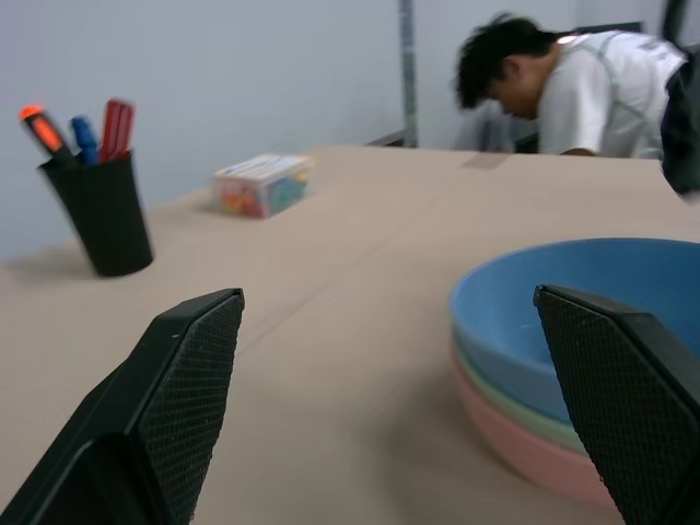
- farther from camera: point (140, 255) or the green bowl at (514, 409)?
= point (140, 255)
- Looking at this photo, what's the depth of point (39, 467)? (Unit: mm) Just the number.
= 53
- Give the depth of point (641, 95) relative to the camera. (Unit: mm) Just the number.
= 962
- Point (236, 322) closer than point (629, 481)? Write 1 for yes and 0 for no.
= 0
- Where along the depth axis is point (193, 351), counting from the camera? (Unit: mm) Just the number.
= 72
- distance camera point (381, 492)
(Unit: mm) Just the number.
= 203
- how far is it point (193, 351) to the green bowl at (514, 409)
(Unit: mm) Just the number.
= 144
